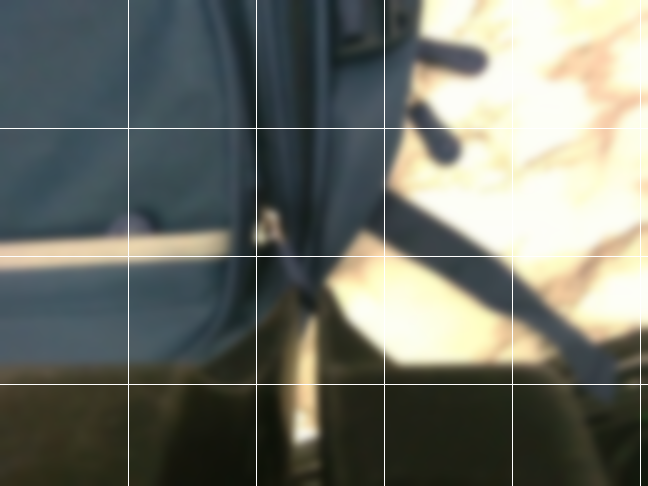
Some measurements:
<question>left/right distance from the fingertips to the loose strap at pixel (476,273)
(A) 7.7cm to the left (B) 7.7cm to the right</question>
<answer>B</answer>
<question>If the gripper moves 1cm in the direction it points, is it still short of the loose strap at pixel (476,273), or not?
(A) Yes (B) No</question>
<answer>A</answer>
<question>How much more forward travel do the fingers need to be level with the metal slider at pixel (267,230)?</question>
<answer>1.7cm.</answer>
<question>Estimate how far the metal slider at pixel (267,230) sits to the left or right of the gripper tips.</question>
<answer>1.6cm to the left.</answer>
